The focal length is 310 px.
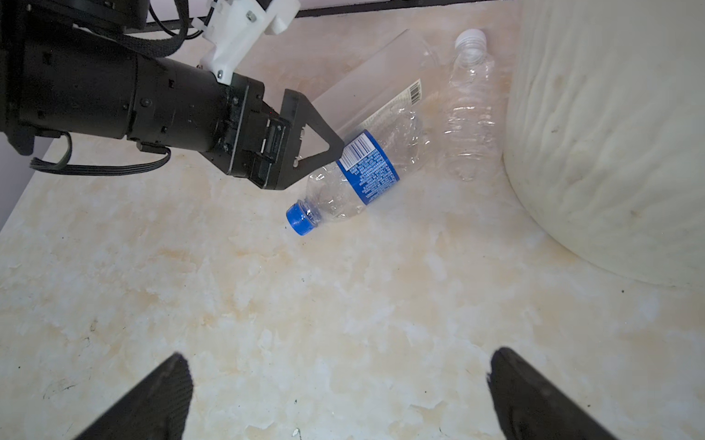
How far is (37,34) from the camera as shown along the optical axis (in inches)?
5.55

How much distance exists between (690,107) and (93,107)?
0.268 m

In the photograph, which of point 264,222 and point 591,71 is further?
point 264,222

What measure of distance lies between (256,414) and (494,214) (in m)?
0.278

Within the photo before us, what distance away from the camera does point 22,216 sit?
0.479 m

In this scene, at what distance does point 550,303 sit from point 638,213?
0.379 ft

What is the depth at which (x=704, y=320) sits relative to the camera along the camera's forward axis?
23.7 cm

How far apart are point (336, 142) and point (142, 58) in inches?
5.78

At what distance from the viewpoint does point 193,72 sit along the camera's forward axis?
0.201 metres

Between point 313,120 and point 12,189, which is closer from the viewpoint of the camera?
point 313,120

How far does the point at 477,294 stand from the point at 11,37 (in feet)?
1.105

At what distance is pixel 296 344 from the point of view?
30.6cm

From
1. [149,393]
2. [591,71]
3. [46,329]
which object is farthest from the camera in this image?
[46,329]

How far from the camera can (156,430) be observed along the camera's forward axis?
0.082m

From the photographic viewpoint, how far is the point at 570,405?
0.243ft

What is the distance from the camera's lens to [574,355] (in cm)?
25.0

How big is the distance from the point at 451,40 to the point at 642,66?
295 millimetres

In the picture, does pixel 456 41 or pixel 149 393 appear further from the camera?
pixel 456 41

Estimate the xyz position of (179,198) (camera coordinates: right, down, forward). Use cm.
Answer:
(-23.0, -2.8, 40.1)

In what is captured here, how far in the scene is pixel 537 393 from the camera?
0.261 ft

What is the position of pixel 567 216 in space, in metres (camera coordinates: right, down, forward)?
(0.151, -0.004, 0.226)

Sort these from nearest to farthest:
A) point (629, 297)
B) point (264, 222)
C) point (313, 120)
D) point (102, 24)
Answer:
point (102, 24) < point (313, 120) < point (629, 297) < point (264, 222)

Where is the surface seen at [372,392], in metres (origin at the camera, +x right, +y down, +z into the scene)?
(0.016, 0.136, 0.278)
